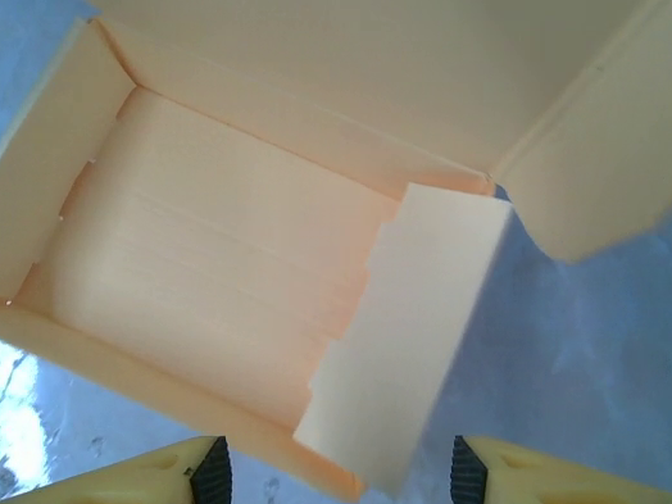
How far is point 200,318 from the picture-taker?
0.219m

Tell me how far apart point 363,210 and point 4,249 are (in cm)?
14.7

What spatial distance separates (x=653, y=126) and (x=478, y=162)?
0.076 m

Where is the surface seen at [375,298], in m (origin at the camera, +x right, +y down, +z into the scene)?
(0.013, 0.016, 0.170)

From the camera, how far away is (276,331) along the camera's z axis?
219 millimetres

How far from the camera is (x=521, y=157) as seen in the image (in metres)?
0.143

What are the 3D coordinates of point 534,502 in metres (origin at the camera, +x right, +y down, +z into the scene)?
(0.026, 0.033, 0.065)

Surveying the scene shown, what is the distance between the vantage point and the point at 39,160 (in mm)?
196

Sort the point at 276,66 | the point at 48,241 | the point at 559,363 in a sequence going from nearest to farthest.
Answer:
the point at 276,66, the point at 48,241, the point at 559,363

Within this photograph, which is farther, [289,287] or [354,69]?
[289,287]

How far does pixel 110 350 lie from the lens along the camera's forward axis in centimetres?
21.2

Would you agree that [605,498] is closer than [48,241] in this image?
Yes

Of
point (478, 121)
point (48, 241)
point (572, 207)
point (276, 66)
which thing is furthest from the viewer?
point (48, 241)

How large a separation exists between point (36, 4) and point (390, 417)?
0.828 ft

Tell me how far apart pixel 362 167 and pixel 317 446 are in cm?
11.3

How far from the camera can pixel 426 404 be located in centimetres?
14.4

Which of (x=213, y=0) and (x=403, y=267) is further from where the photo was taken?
(x=403, y=267)

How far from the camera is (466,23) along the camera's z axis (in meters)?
0.109

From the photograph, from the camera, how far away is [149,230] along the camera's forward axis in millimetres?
224

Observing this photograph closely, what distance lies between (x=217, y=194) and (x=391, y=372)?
0.120 meters

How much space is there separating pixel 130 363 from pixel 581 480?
7.31 inches

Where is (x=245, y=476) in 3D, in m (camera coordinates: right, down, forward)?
(-0.040, 0.098, 0.217)

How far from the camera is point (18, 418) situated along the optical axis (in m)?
0.212
